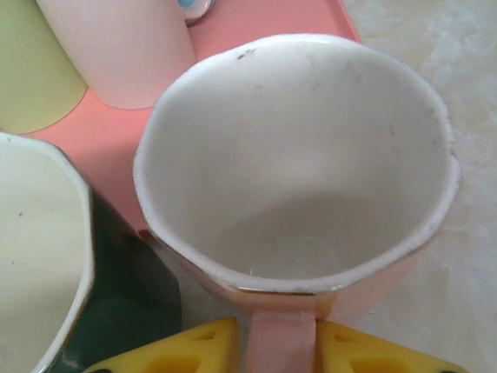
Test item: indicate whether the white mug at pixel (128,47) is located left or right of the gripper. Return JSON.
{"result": "left"}

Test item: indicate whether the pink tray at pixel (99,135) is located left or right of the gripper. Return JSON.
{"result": "left"}

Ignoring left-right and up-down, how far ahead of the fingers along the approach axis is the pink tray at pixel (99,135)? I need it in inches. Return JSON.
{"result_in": 6.3}

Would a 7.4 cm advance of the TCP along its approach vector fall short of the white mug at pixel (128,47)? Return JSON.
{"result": true}

